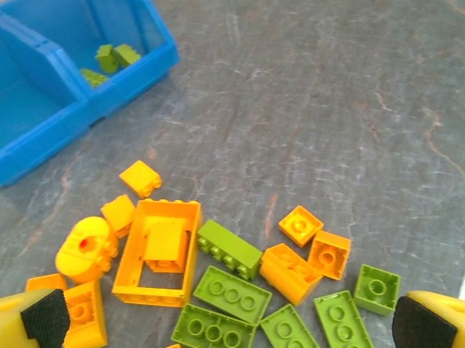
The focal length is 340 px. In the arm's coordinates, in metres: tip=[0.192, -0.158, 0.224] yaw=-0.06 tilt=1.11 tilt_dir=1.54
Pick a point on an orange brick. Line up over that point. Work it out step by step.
Orange brick: at (330, 248)
Where the gripper would land: below the image
Offset right in the image: about 0.077 m
Offset up in the image: about 0.110 m
Image right, in the arm's axes = (cos(yaw), sin(yaw)) = (cos(-0.06), sin(-0.06)) = (0.998, -0.060)
Image up, in the arm's axes = (-sin(yaw), cos(yaw)) = (0.060, 0.998)
Move = offset right * image right + offset up * image up = 0.077 * (0.998, -0.060) + 0.110 * (0.060, 0.998) = (0.083, 0.105) m
New position = tip + move = (0.192, -0.158) + (0.083, 0.105) = (0.275, -0.053) m
Distance to move = sqrt(0.083^2 + 0.105^2) = 0.134 m
Lined up to begin with (within 0.02 m)? 0.134 >= 0.02, so no
